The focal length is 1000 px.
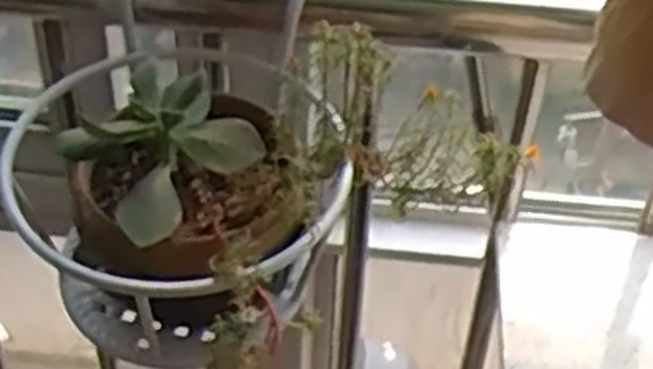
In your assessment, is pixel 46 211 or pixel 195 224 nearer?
pixel 195 224

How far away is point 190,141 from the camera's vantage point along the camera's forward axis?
1.935 feet

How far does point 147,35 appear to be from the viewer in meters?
0.742

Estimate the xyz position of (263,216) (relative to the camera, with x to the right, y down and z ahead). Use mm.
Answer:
(-39, 20, 620)

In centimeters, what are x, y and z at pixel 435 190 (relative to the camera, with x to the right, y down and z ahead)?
(6.8, 0.4, 62.3)

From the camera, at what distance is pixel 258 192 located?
0.642 metres

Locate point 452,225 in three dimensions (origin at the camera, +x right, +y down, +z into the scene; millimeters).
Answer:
(118, 38, 934)

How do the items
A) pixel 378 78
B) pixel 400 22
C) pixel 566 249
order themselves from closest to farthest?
pixel 378 78, pixel 400 22, pixel 566 249

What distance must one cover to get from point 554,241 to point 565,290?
4.0cm

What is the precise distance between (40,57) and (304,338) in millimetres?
400

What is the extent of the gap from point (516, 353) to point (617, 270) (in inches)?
5.60

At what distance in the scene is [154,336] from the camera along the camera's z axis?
2.200ft

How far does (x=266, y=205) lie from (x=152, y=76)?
108 millimetres

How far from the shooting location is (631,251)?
0.804 metres

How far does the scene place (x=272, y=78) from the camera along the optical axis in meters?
0.727

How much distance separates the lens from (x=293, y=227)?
641 millimetres

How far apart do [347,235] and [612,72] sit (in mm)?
605

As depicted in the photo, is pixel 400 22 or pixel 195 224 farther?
pixel 400 22

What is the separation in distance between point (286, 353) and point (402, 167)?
473mm

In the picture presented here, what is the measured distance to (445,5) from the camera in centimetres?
72.1

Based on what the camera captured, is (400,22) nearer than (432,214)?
Yes

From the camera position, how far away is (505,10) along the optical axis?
0.719 metres

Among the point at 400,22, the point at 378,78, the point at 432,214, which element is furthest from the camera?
the point at 432,214
